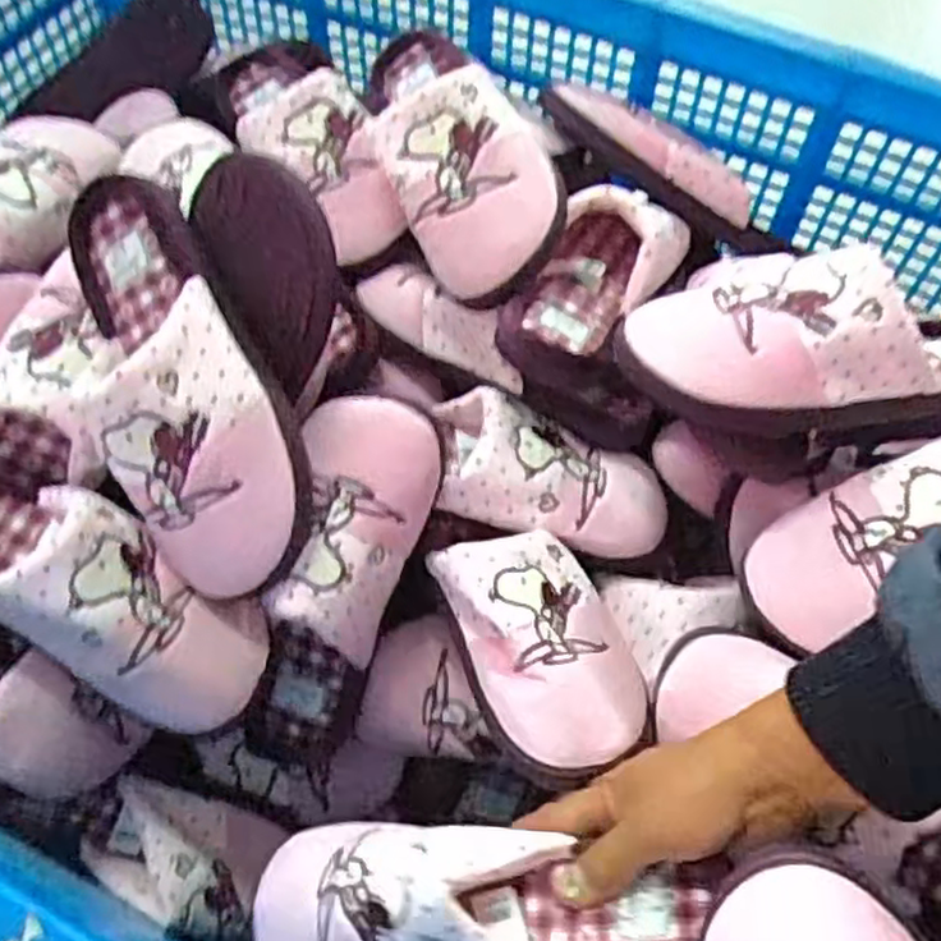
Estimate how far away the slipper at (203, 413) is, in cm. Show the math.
Edges: (81, 192), (288, 568)
Physical span across the line of sight ≈ 23.5 cm
Span in the image = √((288 - 81)² + (568 - 192)²) = 429 px
Focal length ≈ 910 px
Distance = focal length × physical span / span in the image = 910 × 23.5 / 429 = 49.8 cm
